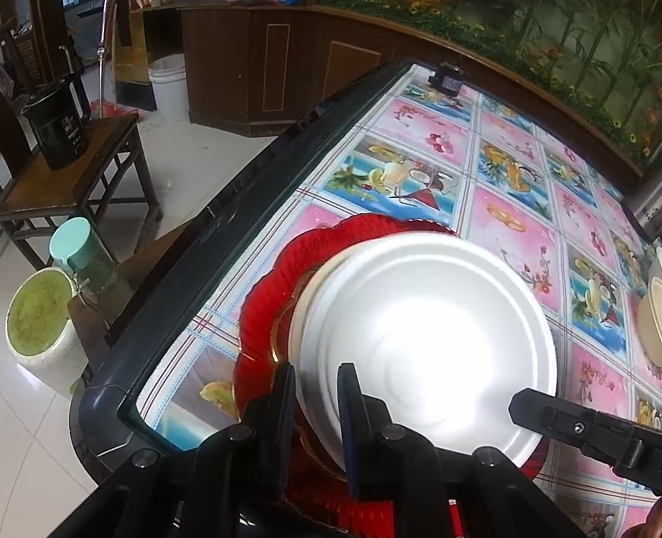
**Question:** What distance separates the surface at (434, 319) from the surface at (59, 196) in inches? Answer in JSON.
**Answer:** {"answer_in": 29.3}

**Question:** The surface at (492, 232) from the surface at (336, 142), distance in inches? Answer in JSON.
**Answer:** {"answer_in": 6.8}

**Question:** Are the camera and the surface at (59, 196) separated by more than 45 in? Answer in JSON.
**Answer:** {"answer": false}

**Question:** From the camera, how far is the surface at (298, 25) in inches? Answer in JSON.
**Answer:** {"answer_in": 38.4}

**Question:** Would the surface at (484, 315) be more than 10 in from the camera in this shot? Answer in JSON.
**Answer:** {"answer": false}

**Question:** Report the depth value at the surface at (434, 319). Use inches. Answer in JSON.
**Answer:** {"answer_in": 5.7}

